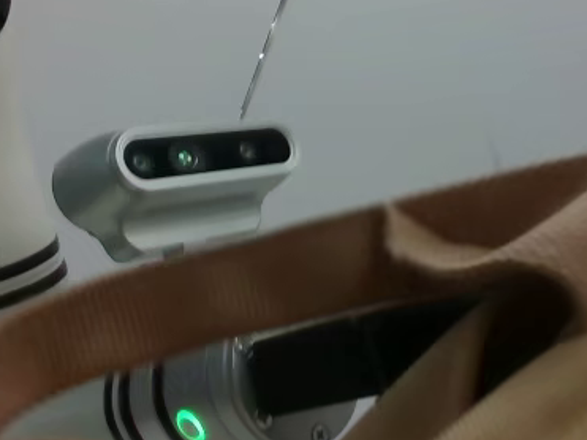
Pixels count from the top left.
### What is the depth value of the spot at pixel (236, 182)?
A: 137.4 cm
B: 33.4 cm
C: 67.8 cm
D: 16.5 cm
B

### What's the camera depth reading for the spot at pixel (81, 135)?
A: 168.7 cm
B: 36.9 cm
C: 78.9 cm
C

### How far is the spot at pixel (568, 130) from where the picture was taken?
A: 85.9 cm
B: 145.5 cm
C: 50.7 cm
A

### Calculate the distance from the spot at pixel (568, 130) to the spot at pixel (236, 182).
A: 36.5 cm
B: 59.5 cm
B

### What depth does the camera see the spot at pixel (182, 165) at?
A: 20.3 cm
B: 32.2 cm
C: 51.0 cm
B

### What is the distance between the camera and the spot at pixel (185, 222)?
A: 33.9 cm
B: 206.0 cm
C: 112.9 cm
D: 61.9 cm
A

### I'd like to know the distance between the spot at pixel (182, 165) and the spot at pixel (81, 135).
A: 48.8 cm
B: 87.8 cm
A

### What is the direct line distance between the spot at pixel (230, 103) and the spot at pixel (185, 222)?
A: 116.8 cm
B: 47.9 cm
C: 74.8 cm
D: 182.5 cm
B

